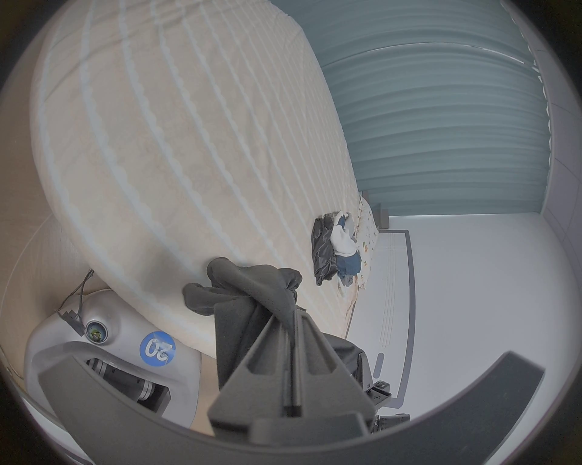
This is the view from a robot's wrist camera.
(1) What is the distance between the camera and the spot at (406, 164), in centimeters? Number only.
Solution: 124.9
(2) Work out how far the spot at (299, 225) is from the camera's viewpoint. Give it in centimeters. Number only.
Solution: 47.1
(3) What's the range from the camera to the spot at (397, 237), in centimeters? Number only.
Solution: 134.4
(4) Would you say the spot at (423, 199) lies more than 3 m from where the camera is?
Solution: No
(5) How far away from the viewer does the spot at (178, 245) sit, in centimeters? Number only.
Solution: 19.8
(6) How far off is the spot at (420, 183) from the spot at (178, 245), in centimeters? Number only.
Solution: 192.7
